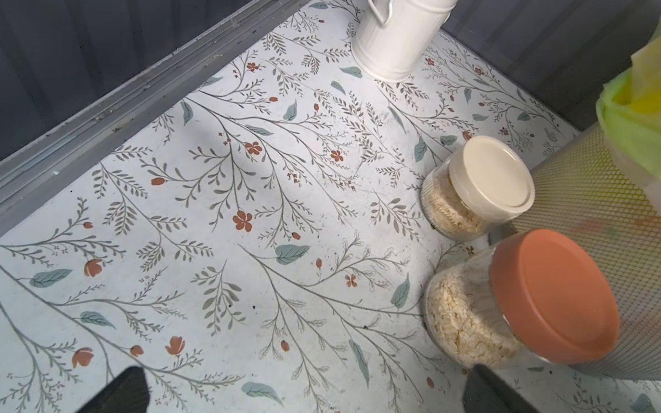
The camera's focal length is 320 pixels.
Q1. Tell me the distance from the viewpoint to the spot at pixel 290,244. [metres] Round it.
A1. The camera is 0.29 metres from the spot at pixel 290,244.

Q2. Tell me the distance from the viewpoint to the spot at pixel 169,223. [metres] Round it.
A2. The camera is 0.26 metres from the spot at pixel 169,223.

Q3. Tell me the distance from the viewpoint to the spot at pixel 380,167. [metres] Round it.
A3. The camera is 0.37 metres from the spot at pixel 380,167.

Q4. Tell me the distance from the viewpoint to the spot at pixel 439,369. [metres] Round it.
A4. The camera is 0.29 metres from the spot at pixel 439,369.

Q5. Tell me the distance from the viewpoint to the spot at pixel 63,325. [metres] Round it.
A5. The camera is 0.20 metres from the spot at pixel 63,325.

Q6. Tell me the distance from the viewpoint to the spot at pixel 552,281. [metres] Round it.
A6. The camera is 0.23 metres from the spot at pixel 552,281.

